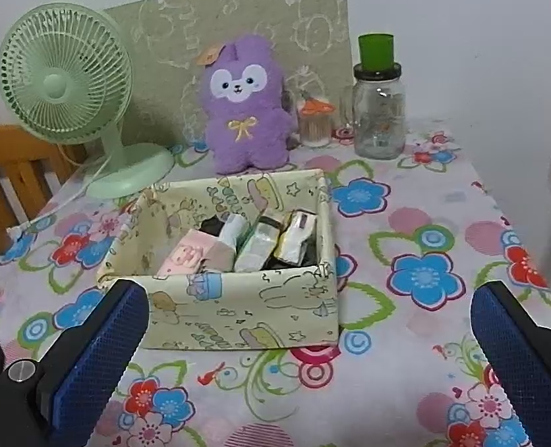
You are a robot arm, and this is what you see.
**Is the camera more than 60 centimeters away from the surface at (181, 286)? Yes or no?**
no

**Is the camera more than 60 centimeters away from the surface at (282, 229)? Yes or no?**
no

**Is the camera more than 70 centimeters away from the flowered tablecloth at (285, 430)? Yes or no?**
no

